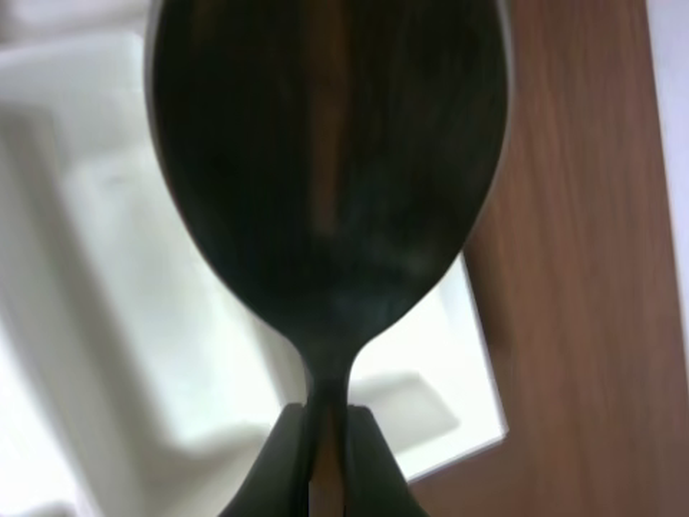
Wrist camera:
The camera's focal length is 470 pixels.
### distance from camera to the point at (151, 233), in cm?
25 centimetres

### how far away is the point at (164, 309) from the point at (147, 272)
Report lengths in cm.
2 centimetres

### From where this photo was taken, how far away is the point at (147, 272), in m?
0.25 metres

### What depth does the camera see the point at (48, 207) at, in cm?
24 centimetres

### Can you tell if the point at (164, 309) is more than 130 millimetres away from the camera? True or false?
true

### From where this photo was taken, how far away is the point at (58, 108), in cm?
23 centimetres

